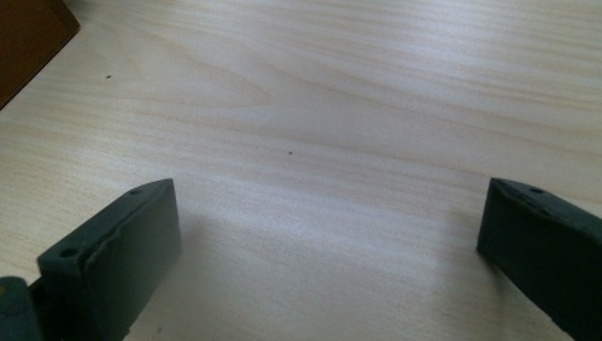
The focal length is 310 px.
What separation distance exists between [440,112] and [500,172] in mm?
31

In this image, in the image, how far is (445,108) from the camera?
0.122 meters

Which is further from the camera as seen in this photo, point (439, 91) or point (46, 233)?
point (439, 91)

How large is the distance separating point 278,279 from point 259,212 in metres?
0.023

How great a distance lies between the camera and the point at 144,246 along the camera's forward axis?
68 mm

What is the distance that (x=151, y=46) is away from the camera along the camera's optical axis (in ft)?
0.455

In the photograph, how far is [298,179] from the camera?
0.109m

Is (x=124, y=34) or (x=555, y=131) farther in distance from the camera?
(x=124, y=34)

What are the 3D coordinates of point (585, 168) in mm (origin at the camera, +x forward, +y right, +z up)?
(109, 102, 1)

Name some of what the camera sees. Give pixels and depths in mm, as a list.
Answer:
- box (24, 39): 121 mm

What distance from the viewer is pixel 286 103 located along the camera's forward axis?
0.123 m

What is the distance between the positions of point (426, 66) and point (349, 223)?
0.079m

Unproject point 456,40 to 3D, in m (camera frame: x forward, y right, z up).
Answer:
(0.138, 0.071, 0.059)

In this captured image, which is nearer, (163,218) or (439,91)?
(163,218)

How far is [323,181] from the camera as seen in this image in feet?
0.355

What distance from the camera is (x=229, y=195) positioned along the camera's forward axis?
106mm

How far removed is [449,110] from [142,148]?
11.9 centimetres

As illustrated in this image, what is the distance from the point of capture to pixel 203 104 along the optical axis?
0.406 feet
